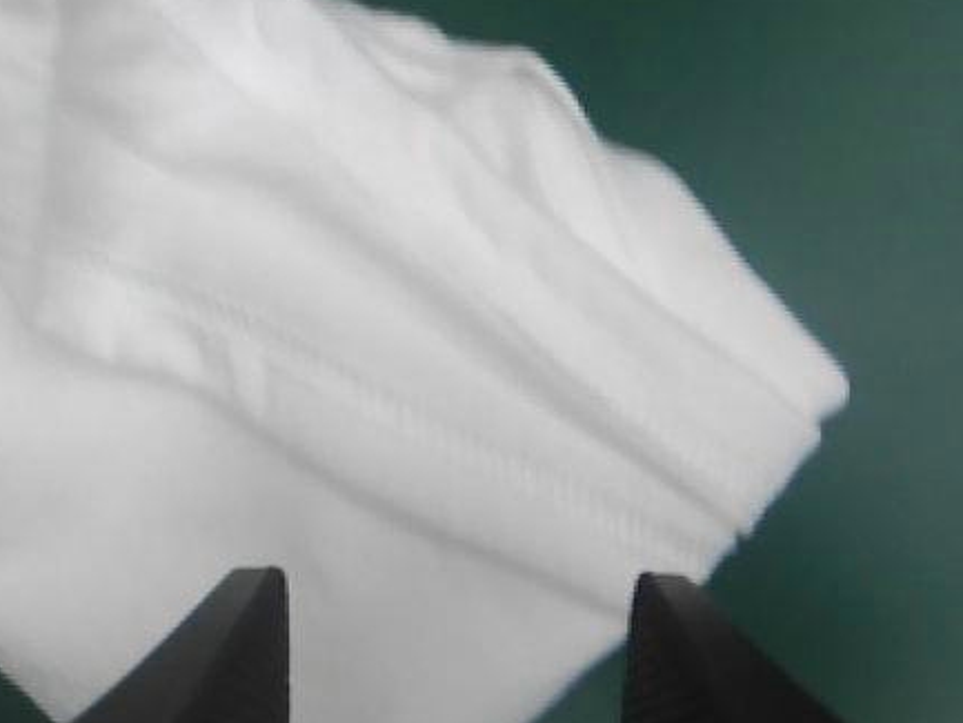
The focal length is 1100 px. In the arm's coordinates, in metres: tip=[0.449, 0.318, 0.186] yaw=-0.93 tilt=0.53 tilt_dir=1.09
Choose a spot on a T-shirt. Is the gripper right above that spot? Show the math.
T-shirt: pixel (250, 345)
Going straight down, the gripper lands at: (560, 586)
Gap right in the image ≈ -0.062 m
Gap up in the image ≈ 0.045 m
Image right, in the arm's axes = (cos(yaw), sin(yaw)) = (cos(-0.93), sin(-0.93)) = (0.598, -0.802)
Image up, in the arm's axes = (-sin(yaw), cos(yaw)) = (0.802, 0.598)
Move = gap right · image right + gap up · image up = -0.062 · (0.598, -0.802) + 0.045 · (0.802, 0.598) = (-0.001, 0.077) m
Goal = tip + move = (0.449, 0.318) + (-0.001, 0.077) = (0.448, 0.395) m
Distance to move = √((-0.001)² + 0.077²) = 0.077 m
Lined up (within 0.02 m)? 0.077 ≥ 0.02, so no
